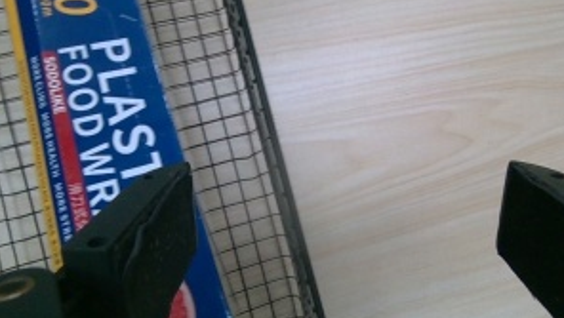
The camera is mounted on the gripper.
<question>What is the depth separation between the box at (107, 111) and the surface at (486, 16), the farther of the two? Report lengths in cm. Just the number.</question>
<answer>13.2</answer>
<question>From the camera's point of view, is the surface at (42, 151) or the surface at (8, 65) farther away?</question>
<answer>surface at (8, 65)</answer>
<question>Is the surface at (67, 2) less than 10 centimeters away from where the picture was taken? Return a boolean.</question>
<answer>False</answer>
